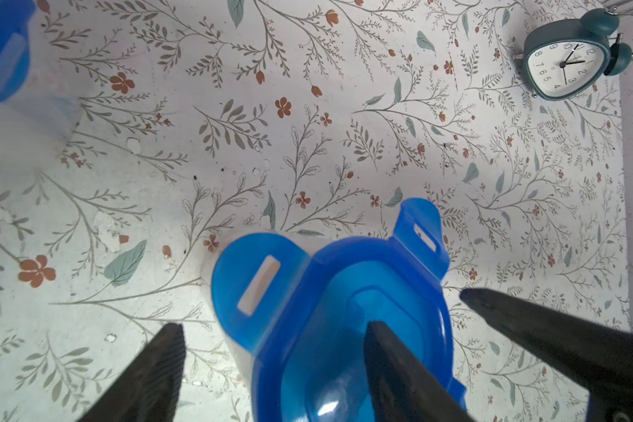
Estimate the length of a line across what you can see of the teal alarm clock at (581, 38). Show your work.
True span ≈ 7.4 cm
Edge pixels: (572, 19), (600, 75)
Apparent span = √((600 - 572)² + (75 - 19)²) = 63 px
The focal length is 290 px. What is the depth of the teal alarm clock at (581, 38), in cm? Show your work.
Distance from the camera = focal length × true span / apparent span = 290 × 7.4 / 63 = 34.1 cm
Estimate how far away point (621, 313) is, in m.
0.47
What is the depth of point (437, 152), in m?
0.32
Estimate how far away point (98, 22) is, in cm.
19.9
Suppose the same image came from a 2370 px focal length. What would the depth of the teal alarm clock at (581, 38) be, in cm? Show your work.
Distance from the camera = focal length × true span / apparent span = 2370 × 7.4 / 63 = 278.4 cm
